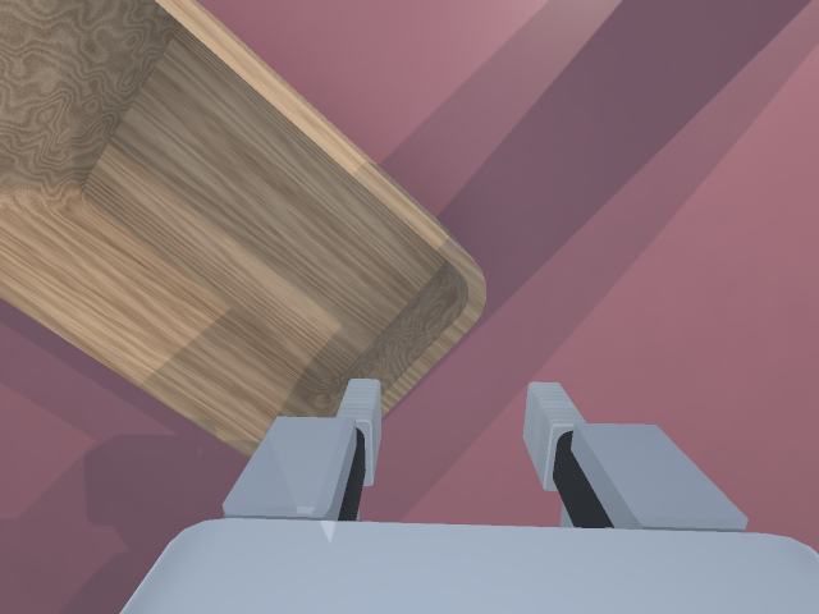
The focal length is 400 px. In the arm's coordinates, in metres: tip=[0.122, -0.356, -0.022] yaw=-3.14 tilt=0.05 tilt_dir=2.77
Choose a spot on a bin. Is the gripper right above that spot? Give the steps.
Bin: at (209, 221)
Spot straight below the gripper: (439, 347)
Gap right in the picture ≈ -0.124 m
Gap up in the picture ≈ 0.040 m
Picture right, in the arm's axes = (cos(yaw), sin(yaw)) = (cos(-3.14), sin(-3.14)) = (-1.000, -0.002)
Picture up, in the arm's axes = (-sin(yaw), cos(yaw)) = (0.002, -1.000)
Move = gap right × picture right + gap up × picture up = -0.124 × (-1.000, -0.002) + 0.040 × (0.002, -1.000) = (0.124, -0.040) m
Goal = tip + move = (0.122, -0.356) + (0.124, -0.040) = (0.246, -0.396) m
Distance to move = √(0.124² + (-0.040)²) = 0.130 m
Lined up (within 0.02 m)? 0.130 ≥ 0.02, so no
